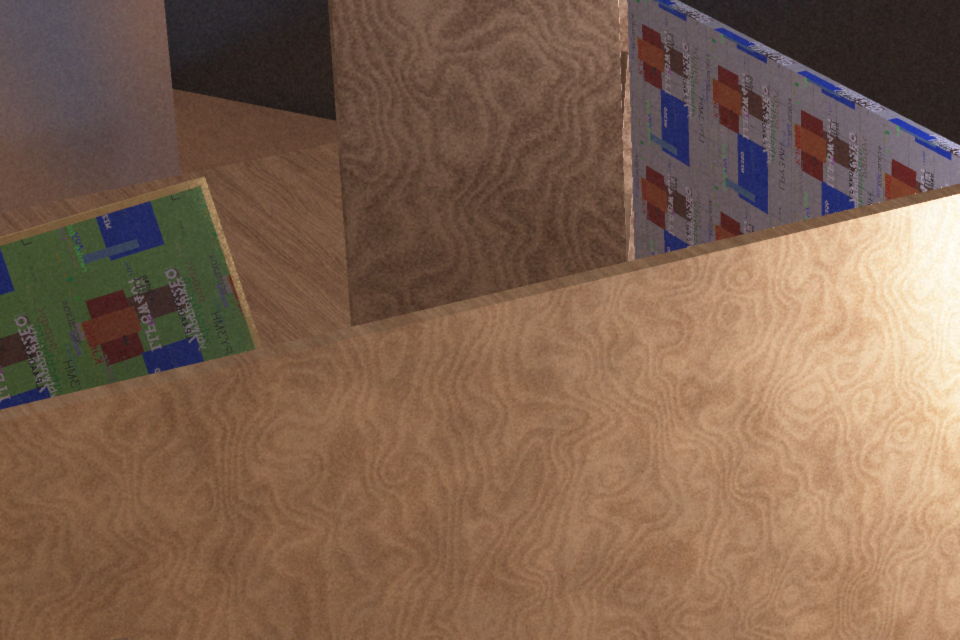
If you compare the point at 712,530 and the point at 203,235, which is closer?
the point at 712,530

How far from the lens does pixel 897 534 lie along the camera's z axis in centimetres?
256.5

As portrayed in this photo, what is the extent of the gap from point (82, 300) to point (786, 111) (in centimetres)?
81.7

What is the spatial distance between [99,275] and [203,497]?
95.5cm

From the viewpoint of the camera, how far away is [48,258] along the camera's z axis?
3.134 m

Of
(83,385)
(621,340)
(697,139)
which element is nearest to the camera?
(621,340)

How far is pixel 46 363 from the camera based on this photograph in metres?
3.114

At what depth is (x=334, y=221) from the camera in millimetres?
3654

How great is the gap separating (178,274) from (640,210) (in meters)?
0.742

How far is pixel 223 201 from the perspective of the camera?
12.251ft

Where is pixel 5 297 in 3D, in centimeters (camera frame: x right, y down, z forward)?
(-49.6, -2.4, 310.1)

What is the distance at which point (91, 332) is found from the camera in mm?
3146

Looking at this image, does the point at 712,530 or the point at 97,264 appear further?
the point at 97,264

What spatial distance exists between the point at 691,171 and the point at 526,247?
0.951 m

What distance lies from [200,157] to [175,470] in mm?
3771

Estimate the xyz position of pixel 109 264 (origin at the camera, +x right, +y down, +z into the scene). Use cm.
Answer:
(-39.6, -5.9, 316.9)

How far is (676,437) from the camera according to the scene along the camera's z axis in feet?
7.948

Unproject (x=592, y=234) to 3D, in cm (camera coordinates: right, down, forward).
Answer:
(10.0, -7.6, 264.7)

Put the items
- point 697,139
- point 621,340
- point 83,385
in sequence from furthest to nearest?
point 697,139 → point 83,385 → point 621,340

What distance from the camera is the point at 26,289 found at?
311.5cm

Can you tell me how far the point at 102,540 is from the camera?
2219 mm

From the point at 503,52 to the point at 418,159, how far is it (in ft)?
0.414
